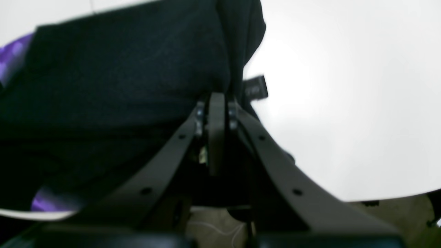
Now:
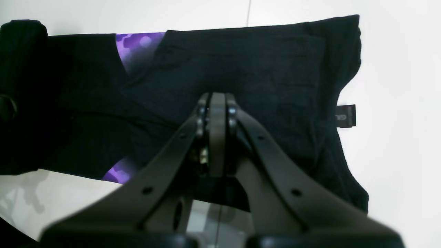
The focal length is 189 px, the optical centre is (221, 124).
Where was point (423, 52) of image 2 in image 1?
out of view
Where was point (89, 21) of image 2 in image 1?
out of view
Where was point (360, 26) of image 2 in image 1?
out of view
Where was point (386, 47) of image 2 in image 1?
out of view
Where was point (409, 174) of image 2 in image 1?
[289, 29]
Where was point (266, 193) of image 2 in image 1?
on the gripper
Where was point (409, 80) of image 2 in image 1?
out of view
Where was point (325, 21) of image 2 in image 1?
out of view
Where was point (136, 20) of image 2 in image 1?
out of view
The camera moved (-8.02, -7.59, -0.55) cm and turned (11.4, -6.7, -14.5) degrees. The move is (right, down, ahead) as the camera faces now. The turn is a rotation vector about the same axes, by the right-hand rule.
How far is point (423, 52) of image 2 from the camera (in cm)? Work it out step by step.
In image 1: out of view, so can't triangulate
Depth ≈ 17.5 cm
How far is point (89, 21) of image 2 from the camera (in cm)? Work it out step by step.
In image 1: out of view, so can't triangulate
Depth ≈ 24.2 cm
